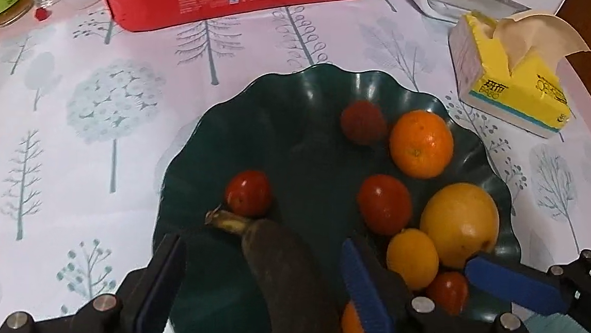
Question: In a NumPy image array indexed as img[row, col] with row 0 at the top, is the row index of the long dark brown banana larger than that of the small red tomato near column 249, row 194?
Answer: yes

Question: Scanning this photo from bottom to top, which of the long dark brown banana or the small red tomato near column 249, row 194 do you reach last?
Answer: the small red tomato

